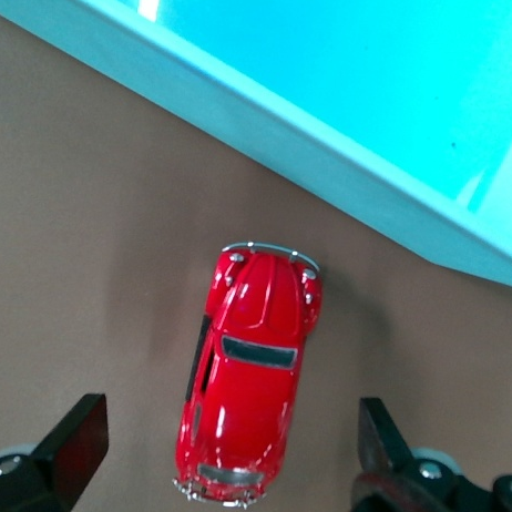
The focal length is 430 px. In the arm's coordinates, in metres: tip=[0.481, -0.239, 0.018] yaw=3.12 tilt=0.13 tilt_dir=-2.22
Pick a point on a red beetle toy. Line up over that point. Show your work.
Red beetle toy: at (248, 371)
Where the gripper would land: (236, 404)
Offset right in the picture ≈ 0.004 m
Offset up in the picture ≈ 0.022 m
Picture right, in the arm's axes = (cos(yaw), sin(yaw)) = (cos(3.12), sin(3.12)) = (-1.000, 0.022)
Picture up, in the arm's axes = (-sin(yaw), cos(yaw)) = (-0.022, -1.000)
Move = offset right × picture right + offset up × picture up = 0.004 × (-1.000, 0.022) + 0.022 × (-0.022, -1.000) = (-0.004, -0.022) m
New position = tip + move = (0.481, -0.239) + (-0.004, -0.022) = (0.477, -0.261) m
Length of the move = √((-0.004)² + (-0.022)²) = 0.022 m
Already lined up (within 0.02 m)? 0.022 ≥ 0.02, so no
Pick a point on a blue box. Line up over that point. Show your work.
Blue box: at (372, 114)
Where the gripper would land: (236, 404)
Offset right in the picture ≈ 0.062 m
Offset up in the picture ≈ 0.117 m
Picture right, in the arm's axes = (cos(yaw), sin(yaw)) = (cos(3.12), sin(3.12)) = (-1.000, 0.022)
Picture up, in the arm's axes = (-sin(yaw), cos(yaw)) = (-0.022, -1.000)
Move = offset right × picture right + offset up × picture up = 0.062 × (-1.000, 0.022) + 0.117 × (-0.022, -1.000) = (-0.065, -0.116) m
New position = tip + move = (0.481, -0.239) + (-0.065, -0.116) = (0.416, -0.355) m
Length of the move = √((-0.065)² + (-0.116)²) = 0.133 m
Already lined up (within 0.02 m)? 0.133 ≥ 0.02, so no
